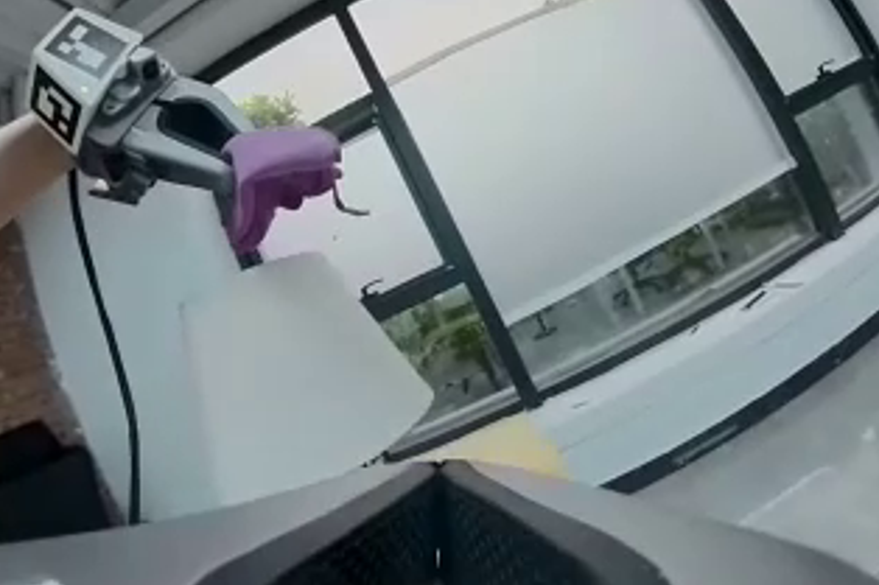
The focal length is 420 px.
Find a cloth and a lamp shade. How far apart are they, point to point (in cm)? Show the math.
Cloth: pixel (270, 172), depth ≈ 29.1 cm
Lamp shade: pixel (286, 359), depth ≈ 30.9 cm
Difference in the image plane ≈ 14.1 cm
Depth difference = 30.9 - 29.1 = 1.8 cm
Distance = √(difference in the image plane² + depth difference²) = √(14.1² + 1.8²) = 14.2 cm
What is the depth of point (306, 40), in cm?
196.7
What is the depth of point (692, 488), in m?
1.28
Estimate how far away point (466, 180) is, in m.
1.85
